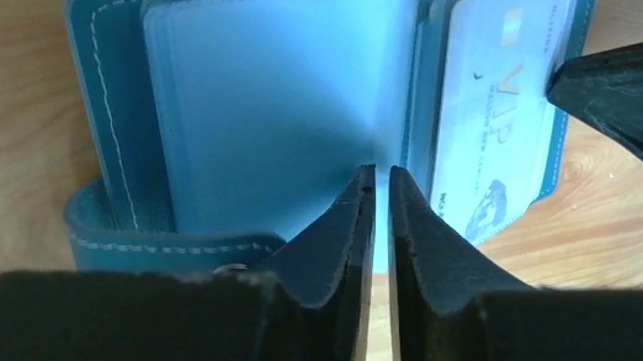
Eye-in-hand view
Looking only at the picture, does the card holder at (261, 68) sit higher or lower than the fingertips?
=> Higher.
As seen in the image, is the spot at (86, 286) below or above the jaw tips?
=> Below.
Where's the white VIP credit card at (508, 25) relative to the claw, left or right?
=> Right.
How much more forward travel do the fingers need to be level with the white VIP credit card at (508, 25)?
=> About 3.2 centimeters.
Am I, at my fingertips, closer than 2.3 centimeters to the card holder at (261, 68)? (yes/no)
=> No.
